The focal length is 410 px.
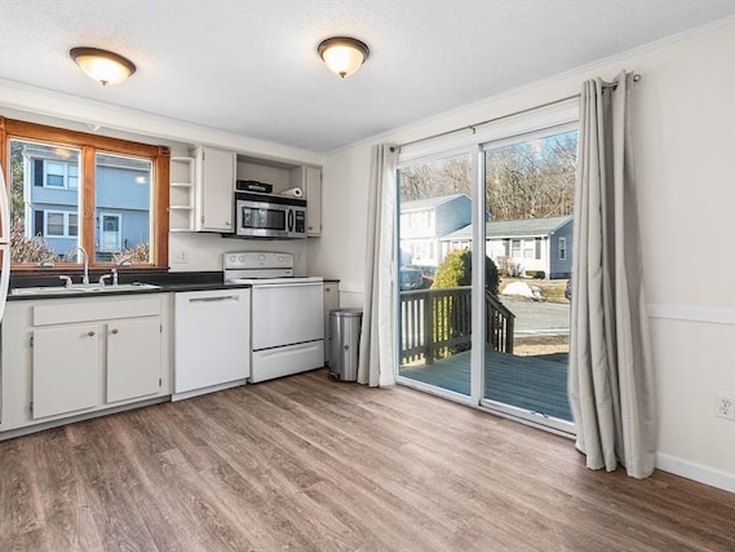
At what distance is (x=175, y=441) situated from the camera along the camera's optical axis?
104 inches

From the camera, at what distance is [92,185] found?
11.3 ft

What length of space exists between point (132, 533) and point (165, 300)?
6.23 feet

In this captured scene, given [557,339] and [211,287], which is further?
[211,287]

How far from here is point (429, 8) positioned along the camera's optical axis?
1992 millimetres

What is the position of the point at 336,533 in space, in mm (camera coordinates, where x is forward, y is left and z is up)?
(1736, 129, -1077)

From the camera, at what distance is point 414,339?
152 inches

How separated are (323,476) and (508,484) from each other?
96 cm

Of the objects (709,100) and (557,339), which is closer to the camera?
(709,100)

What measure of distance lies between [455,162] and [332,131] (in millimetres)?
1219

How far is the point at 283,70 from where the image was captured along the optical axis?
264 centimetres

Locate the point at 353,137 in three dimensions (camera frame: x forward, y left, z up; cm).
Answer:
(408, 14, 136)

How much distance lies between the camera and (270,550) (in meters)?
1.64

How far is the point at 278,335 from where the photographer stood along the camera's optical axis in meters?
3.96

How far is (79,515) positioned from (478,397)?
2.54 metres

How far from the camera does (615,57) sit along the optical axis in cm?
239

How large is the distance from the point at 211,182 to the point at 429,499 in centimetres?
319

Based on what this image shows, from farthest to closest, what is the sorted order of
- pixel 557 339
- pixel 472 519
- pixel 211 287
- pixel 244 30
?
1. pixel 211 287
2. pixel 557 339
3. pixel 244 30
4. pixel 472 519

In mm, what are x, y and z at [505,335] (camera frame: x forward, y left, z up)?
(3119, -1049, -451)

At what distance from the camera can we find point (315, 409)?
3195 mm

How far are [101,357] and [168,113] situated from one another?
2.00 meters

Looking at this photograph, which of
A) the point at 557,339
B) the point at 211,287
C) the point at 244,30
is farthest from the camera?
the point at 211,287

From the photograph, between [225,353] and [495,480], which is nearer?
[495,480]
